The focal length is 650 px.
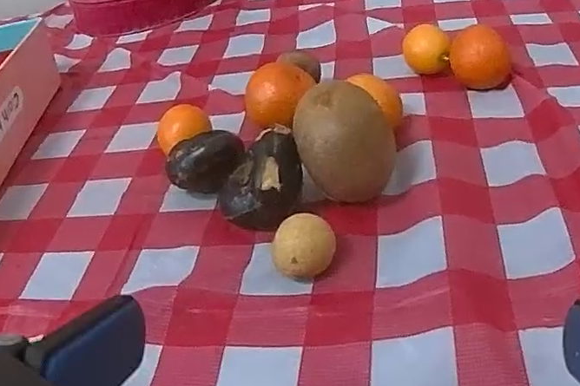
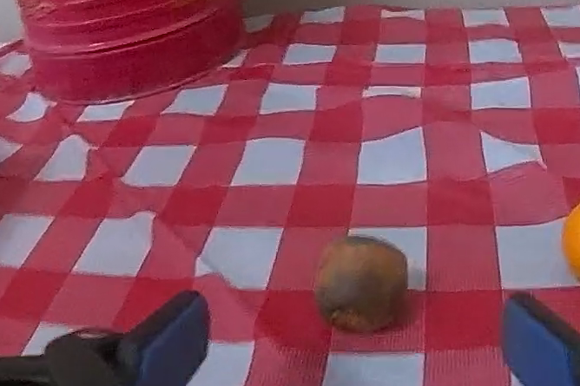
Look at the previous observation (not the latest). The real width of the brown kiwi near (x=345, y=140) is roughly 4.1 centimeters.
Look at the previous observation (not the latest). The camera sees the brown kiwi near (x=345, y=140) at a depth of 27.4 centimeters.
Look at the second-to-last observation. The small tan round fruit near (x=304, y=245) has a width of 2.7 centimeters.
